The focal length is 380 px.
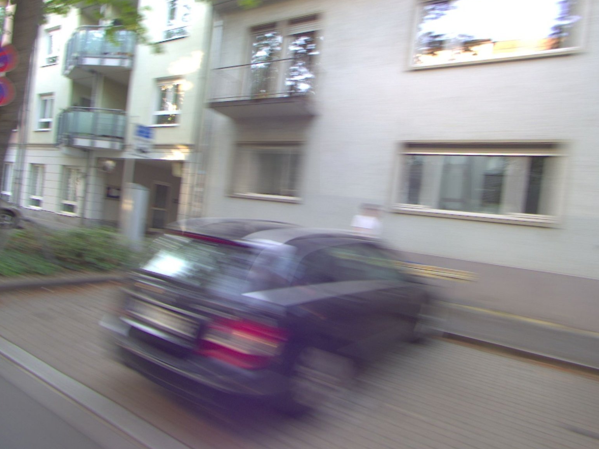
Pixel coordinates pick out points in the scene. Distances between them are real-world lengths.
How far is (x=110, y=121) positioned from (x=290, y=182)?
6.87 meters

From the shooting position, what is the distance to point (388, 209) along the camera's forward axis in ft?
28.4

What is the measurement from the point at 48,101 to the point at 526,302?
19755 millimetres

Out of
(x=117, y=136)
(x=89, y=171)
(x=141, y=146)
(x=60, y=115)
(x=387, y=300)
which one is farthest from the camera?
(x=60, y=115)

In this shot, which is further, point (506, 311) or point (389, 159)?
point (389, 159)

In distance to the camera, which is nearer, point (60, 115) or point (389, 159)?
point (389, 159)

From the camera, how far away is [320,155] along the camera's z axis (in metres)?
9.63

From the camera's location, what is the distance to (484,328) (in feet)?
19.8

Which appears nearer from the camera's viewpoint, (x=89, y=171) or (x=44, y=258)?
(x=44, y=258)

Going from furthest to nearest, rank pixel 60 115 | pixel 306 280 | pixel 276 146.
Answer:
1. pixel 60 115
2. pixel 276 146
3. pixel 306 280

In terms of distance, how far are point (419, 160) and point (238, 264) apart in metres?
11.7

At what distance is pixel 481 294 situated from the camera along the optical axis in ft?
24.6

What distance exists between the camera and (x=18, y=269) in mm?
5740

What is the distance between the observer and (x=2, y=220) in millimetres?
6197

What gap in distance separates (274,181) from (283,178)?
78cm

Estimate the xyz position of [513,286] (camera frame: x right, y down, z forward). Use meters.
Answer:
(4.06, 1.13, 7.22)

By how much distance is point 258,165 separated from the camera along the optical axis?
44.4 feet

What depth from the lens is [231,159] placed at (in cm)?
1121

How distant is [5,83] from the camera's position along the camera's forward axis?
212 inches

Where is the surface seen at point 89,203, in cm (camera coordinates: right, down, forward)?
(-816, -80, 1495)

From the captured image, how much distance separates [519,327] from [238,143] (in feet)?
27.0

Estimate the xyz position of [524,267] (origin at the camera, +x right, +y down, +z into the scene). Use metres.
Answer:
(4.25, 0.78, 7.18)

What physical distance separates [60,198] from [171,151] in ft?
23.2
